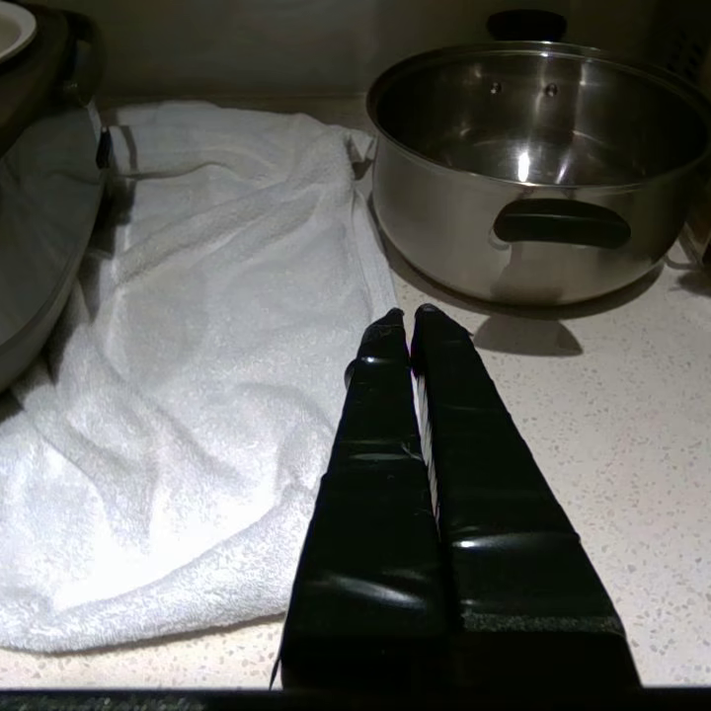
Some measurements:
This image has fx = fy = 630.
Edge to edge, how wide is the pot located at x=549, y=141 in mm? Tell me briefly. 216 millimetres wide.
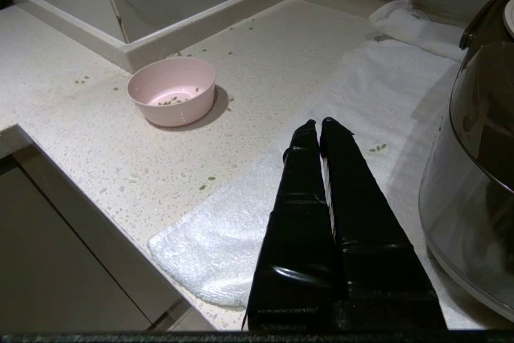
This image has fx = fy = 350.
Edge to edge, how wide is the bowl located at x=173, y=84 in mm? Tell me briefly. 119 millimetres wide.
